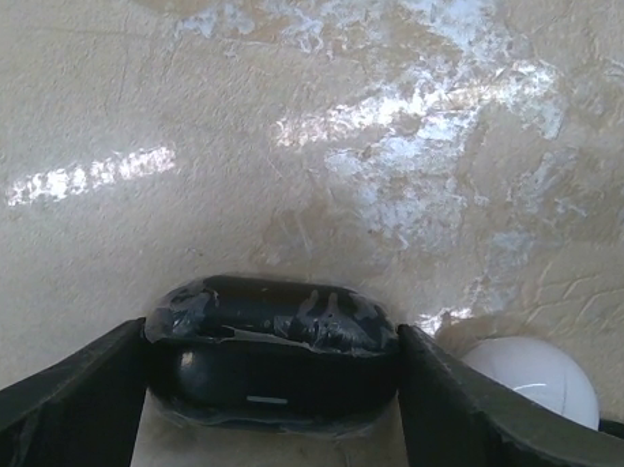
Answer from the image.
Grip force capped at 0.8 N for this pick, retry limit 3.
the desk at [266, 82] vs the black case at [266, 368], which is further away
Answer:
desk
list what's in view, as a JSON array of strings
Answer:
["glossy black rounded object", "white rounded object", "two dark gripper fingers", "worn off-white surface"]
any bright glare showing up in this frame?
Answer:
Yes, there are bright streaks of light reflecting off the surface.
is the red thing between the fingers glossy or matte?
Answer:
It's glossy, but it's black, not red.
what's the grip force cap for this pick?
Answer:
0.8 N
